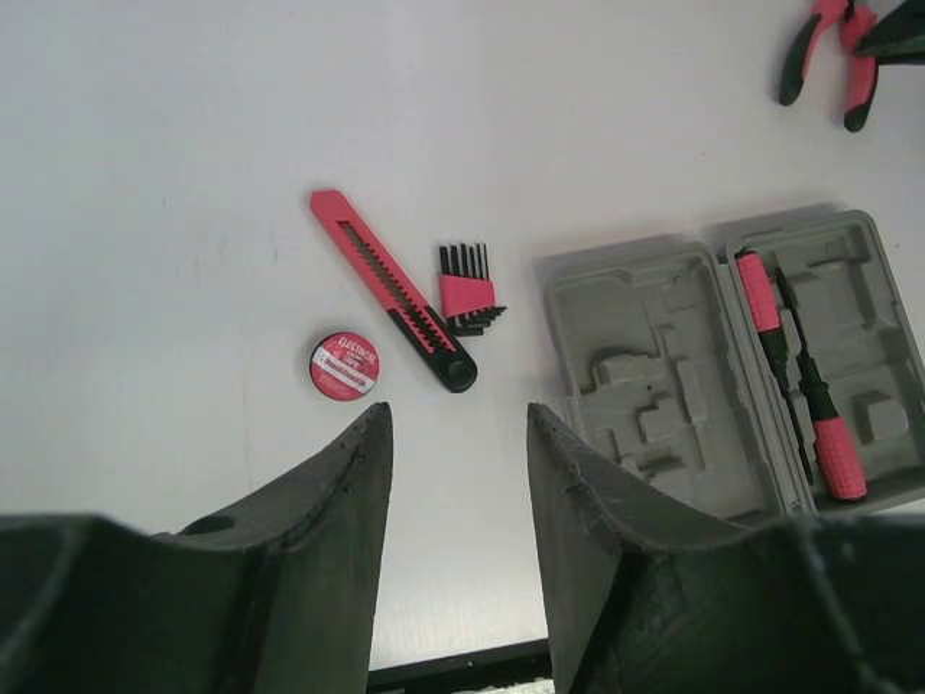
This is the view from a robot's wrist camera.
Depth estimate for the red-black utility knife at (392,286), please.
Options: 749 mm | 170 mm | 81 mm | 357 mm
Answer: 357 mm
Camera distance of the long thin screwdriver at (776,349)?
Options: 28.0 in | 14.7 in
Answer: 14.7 in
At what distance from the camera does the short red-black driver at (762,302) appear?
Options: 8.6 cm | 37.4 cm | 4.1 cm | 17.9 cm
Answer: 37.4 cm
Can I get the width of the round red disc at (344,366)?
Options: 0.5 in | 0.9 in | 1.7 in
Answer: 1.7 in
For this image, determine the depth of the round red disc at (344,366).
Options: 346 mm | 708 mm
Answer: 346 mm
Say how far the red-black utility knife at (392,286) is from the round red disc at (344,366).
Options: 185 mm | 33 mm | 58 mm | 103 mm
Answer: 58 mm
